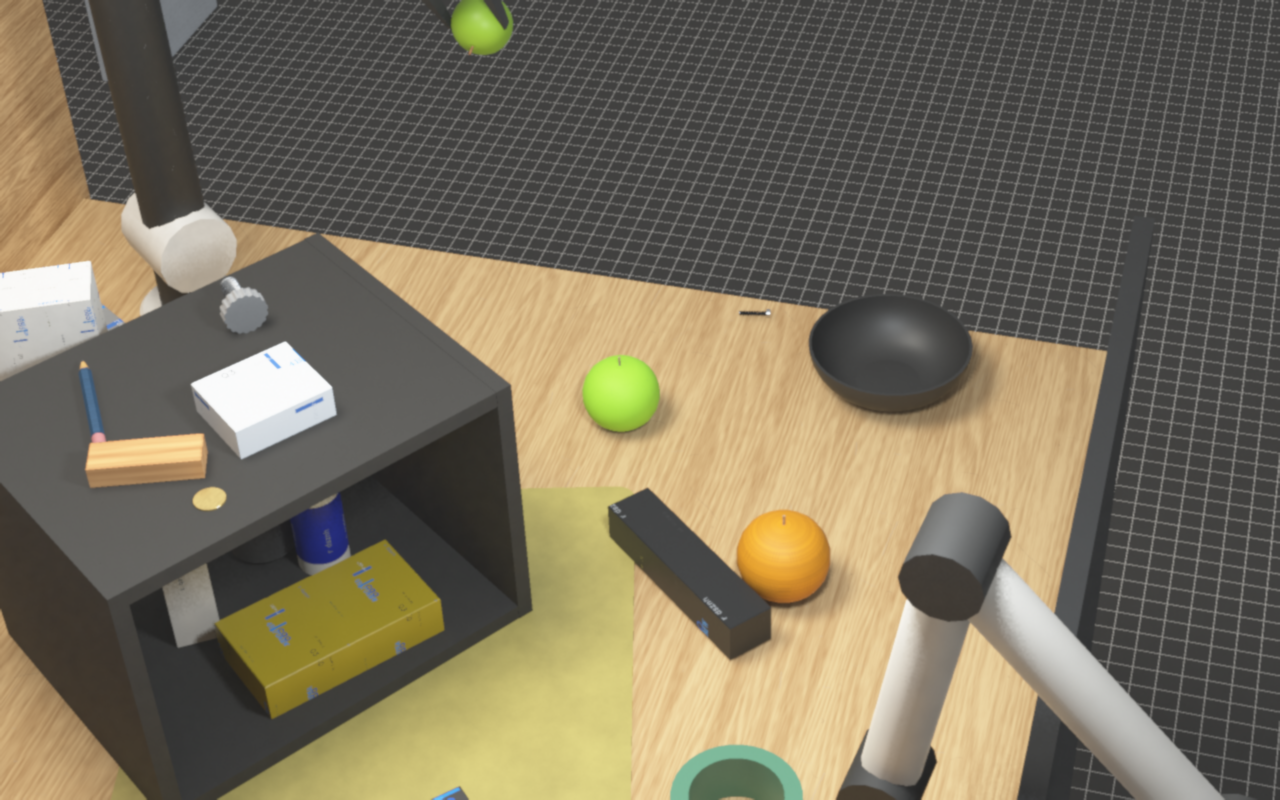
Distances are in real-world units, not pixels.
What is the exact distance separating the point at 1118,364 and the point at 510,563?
567mm

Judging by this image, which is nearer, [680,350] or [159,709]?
[159,709]

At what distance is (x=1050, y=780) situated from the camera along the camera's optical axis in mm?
1559

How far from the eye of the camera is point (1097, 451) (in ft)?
5.877

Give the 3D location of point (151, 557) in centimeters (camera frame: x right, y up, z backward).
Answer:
(-36.6, -11.8, -158.2)

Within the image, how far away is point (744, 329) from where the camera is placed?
2197 mm

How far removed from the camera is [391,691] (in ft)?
5.962

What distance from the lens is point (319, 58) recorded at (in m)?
4.215

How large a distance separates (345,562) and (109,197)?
217.6 cm

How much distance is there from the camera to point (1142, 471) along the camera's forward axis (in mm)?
3196

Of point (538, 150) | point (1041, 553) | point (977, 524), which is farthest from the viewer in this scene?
point (538, 150)

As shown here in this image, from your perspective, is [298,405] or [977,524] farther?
[298,405]

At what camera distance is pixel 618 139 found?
12.960 ft

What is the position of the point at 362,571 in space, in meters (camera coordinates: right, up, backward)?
(-0.244, -0.151, -1.859)

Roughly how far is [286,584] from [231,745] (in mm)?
190

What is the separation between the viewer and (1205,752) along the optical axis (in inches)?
109.21

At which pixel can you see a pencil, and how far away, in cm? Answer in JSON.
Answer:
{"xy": [91, 404], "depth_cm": 170.7}

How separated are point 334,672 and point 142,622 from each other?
20.1 cm
